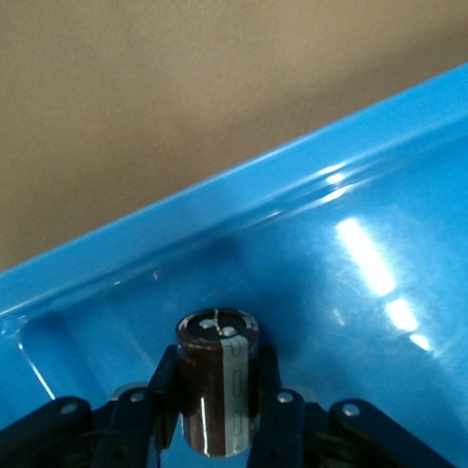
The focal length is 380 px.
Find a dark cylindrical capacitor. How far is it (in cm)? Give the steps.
Pixel: (217, 338)
Edges: (182, 382), (256, 382)
Span in the image = 256 - 182 = 74 px
Physical span ≈ 2.6 cm
Depth = focal length × physical span / span in the image = 380 × 2.6 / 74 = 13.4 cm
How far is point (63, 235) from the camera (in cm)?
14.7
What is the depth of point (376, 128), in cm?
10.4
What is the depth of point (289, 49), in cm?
13.0
